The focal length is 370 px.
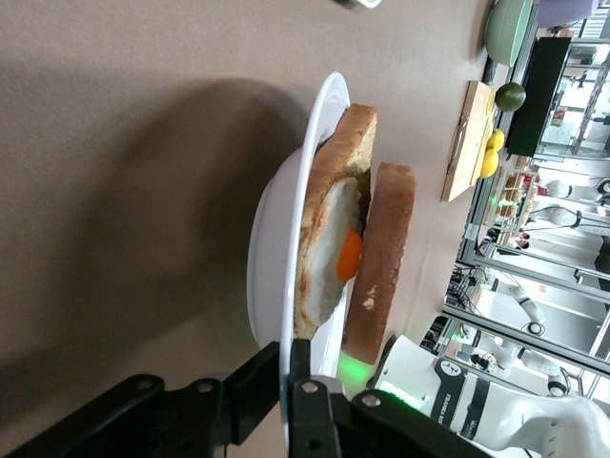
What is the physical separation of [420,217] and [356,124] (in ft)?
1.627

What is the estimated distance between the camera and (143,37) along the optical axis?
0.494ft

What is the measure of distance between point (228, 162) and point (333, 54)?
0.130 metres

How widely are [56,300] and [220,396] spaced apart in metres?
0.088

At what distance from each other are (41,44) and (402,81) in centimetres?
36.1

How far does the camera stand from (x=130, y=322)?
0.594ft

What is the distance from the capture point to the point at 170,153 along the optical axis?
0.177 metres

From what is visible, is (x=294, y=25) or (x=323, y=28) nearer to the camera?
(x=294, y=25)

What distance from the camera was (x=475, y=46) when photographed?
0.665 m

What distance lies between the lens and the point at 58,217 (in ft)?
0.466

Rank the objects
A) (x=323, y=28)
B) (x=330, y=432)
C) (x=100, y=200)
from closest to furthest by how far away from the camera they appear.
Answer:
(x=330, y=432) < (x=100, y=200) < (x=323, y=28)

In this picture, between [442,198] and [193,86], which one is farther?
[442,198]

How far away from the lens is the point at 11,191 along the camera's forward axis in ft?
0.416

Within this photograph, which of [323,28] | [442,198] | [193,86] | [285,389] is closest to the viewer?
[285,389]

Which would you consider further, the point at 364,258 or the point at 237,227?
the point at 237,227

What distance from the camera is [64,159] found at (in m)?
0.138

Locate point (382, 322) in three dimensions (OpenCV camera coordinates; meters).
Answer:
(0.032, 0.038, 0.158)

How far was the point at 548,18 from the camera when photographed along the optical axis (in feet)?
2.941

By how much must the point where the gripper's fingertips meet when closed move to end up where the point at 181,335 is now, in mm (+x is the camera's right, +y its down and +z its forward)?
(-62, -4, 46)

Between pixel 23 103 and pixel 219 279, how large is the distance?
13.2 centimetres

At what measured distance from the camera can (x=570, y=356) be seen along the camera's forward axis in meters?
1.302

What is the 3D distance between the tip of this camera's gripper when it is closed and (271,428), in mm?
214

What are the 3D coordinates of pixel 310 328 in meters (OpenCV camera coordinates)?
(0.001, 0.048, 0.185)

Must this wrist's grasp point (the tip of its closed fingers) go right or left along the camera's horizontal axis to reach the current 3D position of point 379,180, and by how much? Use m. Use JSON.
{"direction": "right", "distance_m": 0.042}

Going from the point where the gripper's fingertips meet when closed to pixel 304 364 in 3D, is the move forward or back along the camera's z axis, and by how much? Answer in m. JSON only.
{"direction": "back", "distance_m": 0.027}

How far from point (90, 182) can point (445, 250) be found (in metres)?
1.000

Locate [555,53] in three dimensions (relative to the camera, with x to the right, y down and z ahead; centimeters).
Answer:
(101.9, -73.8, 150.9)
